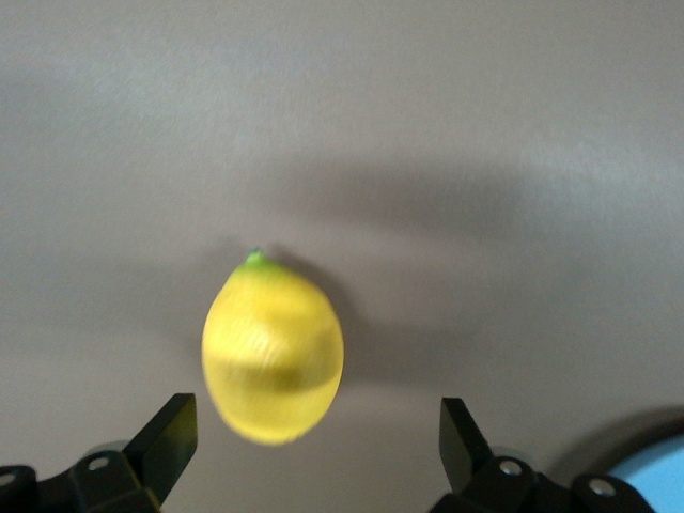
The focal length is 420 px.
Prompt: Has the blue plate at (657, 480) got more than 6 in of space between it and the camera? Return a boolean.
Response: true

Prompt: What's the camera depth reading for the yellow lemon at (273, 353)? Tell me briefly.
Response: 6.8 in from the camera.

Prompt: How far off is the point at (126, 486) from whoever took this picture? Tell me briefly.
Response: Close to 3.7 in.

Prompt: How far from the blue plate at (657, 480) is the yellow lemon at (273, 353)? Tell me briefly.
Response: Estimated: 10.0 in.

